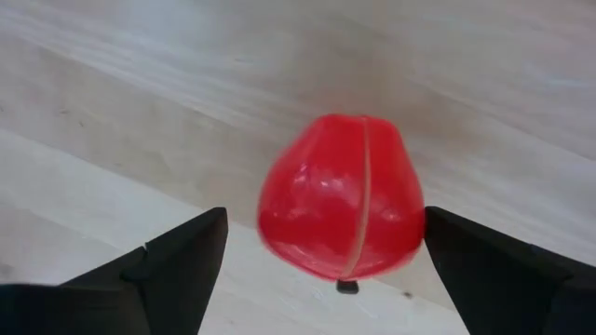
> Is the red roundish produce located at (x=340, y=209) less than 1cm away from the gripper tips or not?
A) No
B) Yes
A
